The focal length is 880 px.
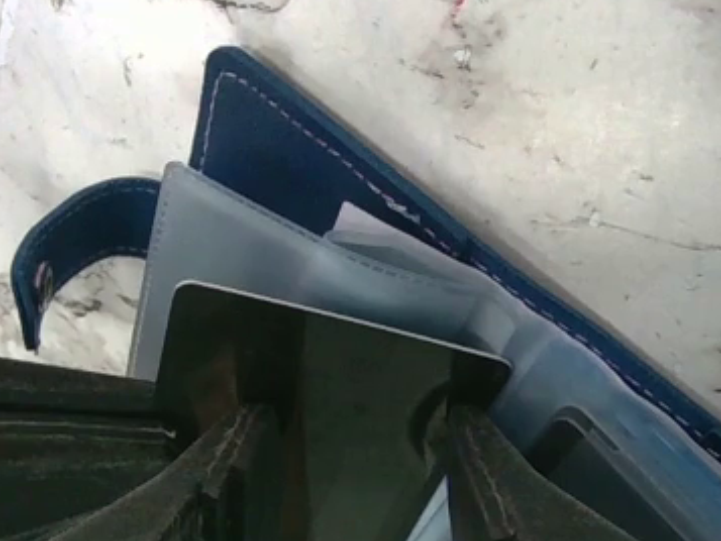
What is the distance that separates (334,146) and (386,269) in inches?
0.92

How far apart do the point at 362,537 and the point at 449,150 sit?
2.92 inches

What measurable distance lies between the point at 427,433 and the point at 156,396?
46 mm

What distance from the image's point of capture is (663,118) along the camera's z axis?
112 mm

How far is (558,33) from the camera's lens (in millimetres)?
118

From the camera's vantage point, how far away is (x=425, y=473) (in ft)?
0.494

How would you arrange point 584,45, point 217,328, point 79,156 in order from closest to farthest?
point 584,45 < point 217,328 < point 79,156

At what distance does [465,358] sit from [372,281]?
2.0 centimetres

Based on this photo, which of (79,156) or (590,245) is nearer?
(590,245)

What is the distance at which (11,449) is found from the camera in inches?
5.27

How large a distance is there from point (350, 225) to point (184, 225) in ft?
0.091

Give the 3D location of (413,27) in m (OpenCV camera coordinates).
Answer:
(0.008, -0.036, 0.133)

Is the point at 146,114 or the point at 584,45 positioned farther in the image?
the point at 146,114

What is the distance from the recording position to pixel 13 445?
0.441 ft

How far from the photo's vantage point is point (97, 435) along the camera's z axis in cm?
14.3

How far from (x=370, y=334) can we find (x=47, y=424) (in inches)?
2.11

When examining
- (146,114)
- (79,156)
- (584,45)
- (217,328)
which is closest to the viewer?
(584,45)

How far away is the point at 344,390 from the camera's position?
5.60 inches

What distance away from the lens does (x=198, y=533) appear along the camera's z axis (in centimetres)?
9.5

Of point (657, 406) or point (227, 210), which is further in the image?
point (227, 210)

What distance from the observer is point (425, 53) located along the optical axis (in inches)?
5.25

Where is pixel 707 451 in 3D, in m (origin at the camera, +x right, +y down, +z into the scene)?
(0.049, 0.026, 0.121)

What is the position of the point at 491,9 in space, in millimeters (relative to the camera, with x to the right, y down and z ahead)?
(18, -36, 123)
